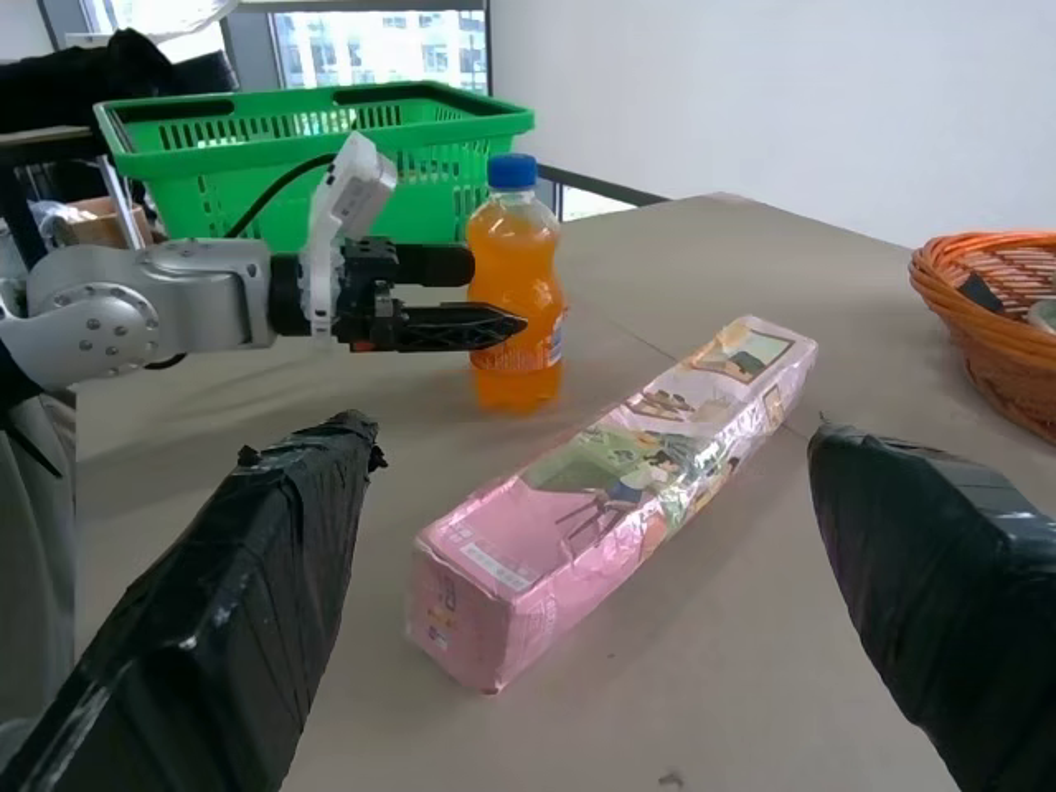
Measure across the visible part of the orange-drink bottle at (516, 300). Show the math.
Actual span: about 14.7 cm
Edge pixels: (513, 155), (520, 411)
Apparent span = sqrt((520 - 513)^2 + (411 - 155)^2) = 256 px
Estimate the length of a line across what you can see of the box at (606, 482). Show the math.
Actual span: about 5.6 cm
Edge pixels: (570, 441), (660, 544)
Apparent span = sqrt((660 - 570)^2 + (544 - 441)^2) = 137 px
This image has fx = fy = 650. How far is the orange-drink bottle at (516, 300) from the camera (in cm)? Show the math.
Depth = focal length * actual span / apparent span = 650 * 14.7 / 256 = 37.3 cm
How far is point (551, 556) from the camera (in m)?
0.23
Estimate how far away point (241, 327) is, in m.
0.34
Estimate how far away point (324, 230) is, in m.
0.32
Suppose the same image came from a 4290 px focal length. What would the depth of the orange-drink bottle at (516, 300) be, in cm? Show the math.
Depth = focal length * actual span / apparent span = 4290 * 14.7 / 256 = 246.3 cm
